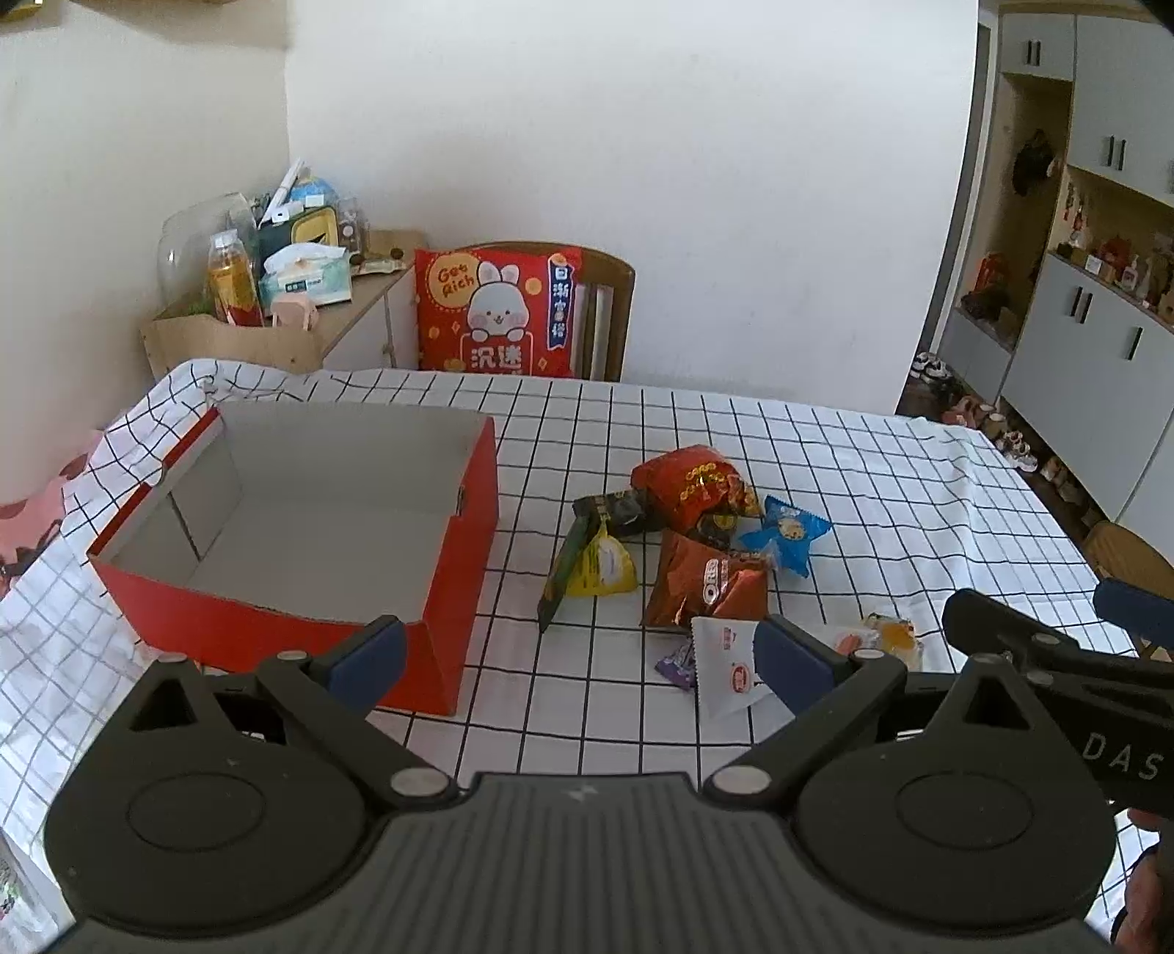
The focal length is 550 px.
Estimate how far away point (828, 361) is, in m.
1.309
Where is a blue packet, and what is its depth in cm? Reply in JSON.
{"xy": [789, 531], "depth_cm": 44.4}
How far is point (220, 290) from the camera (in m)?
0.629
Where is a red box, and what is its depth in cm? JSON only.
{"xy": [287, 525], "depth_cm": 46.1}
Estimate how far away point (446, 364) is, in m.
1.134
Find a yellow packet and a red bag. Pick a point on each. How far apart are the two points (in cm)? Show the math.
Yellow packet: at (605, 568), depth ≈ 41.6 cm
Red bag: at (495, 312), depth ≈ 109.4 cm
Gap across the image ≈ 46.9 cm
Depth gap = 109.4 − 41.6 = 67.8 cm
Distance = √(gap across the image² + depth gap²) = √(46.9² + 67.8²) = 82.4 cm
